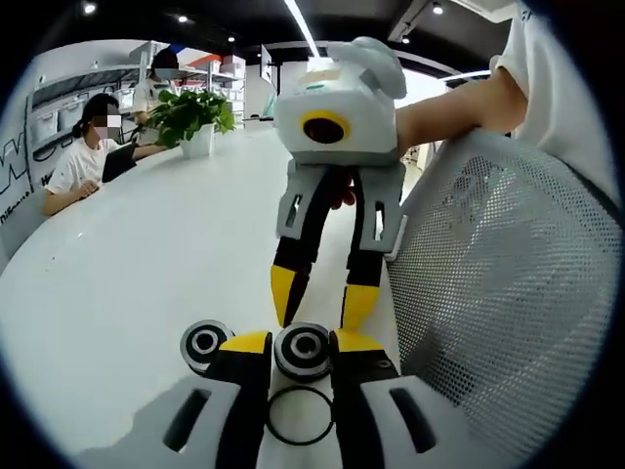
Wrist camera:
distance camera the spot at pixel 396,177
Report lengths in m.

Around 0.126 metres.

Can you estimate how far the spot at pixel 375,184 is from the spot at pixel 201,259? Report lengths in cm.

Around 19.7 centimetres.

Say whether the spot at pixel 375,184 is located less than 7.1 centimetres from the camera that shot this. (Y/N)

N.

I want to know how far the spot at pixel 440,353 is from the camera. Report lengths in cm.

Around 12.1 centimetres.

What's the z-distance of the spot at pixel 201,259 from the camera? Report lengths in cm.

Around 21.3 centimetres.

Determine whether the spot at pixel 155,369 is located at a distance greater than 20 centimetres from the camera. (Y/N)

N.

